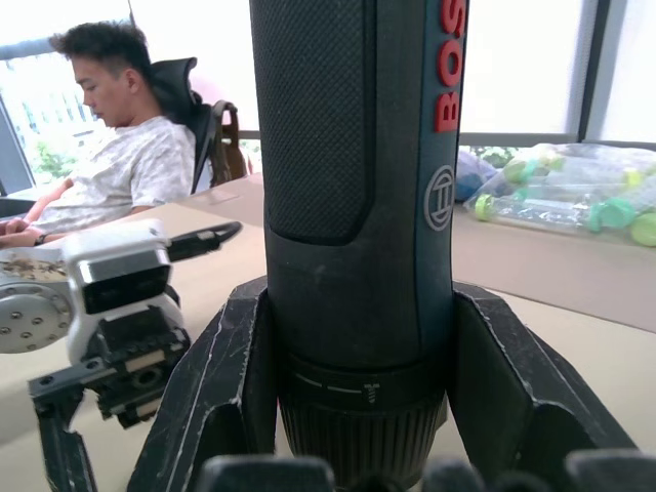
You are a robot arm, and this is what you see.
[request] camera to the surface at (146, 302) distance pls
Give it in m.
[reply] About 0.221 metres.
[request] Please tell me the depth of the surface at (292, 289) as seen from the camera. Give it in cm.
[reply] Roughly 7.3 centimetres from the viewpoint.
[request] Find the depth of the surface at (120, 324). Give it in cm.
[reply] It's about 21.1 centimetres away.
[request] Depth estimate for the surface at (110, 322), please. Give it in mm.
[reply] The surface at (110, 322) sits about 210 millimetres away.
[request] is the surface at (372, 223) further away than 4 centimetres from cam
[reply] Yes
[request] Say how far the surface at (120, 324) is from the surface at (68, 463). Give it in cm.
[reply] That's roughly 6.7 centimetres.
